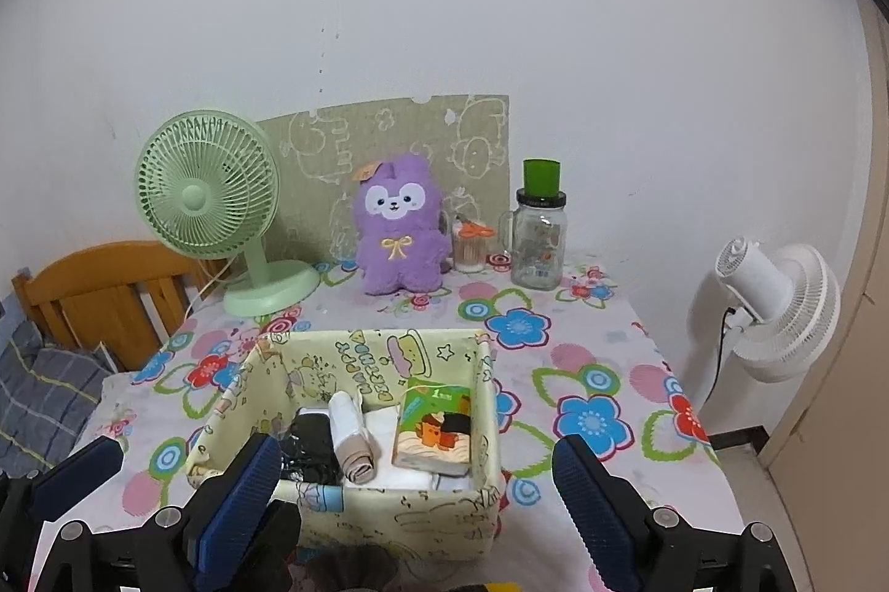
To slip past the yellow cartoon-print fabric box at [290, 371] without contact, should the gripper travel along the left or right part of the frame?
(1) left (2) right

2

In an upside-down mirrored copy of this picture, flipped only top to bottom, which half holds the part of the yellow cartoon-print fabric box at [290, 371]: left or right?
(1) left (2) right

1

